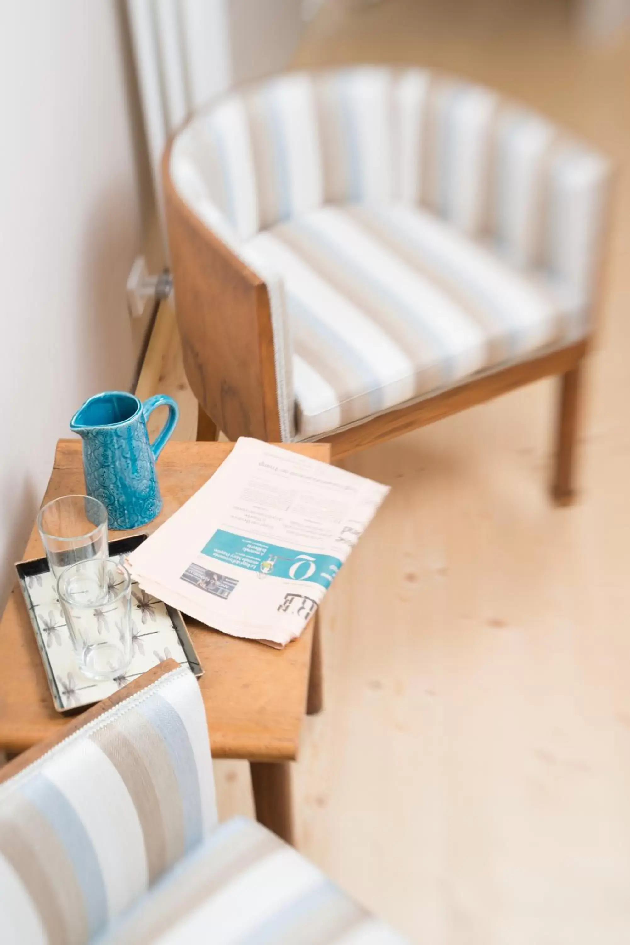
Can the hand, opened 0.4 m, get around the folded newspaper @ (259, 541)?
Yes

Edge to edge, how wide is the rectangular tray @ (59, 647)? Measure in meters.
0.20 m

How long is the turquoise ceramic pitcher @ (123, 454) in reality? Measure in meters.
0.18 m

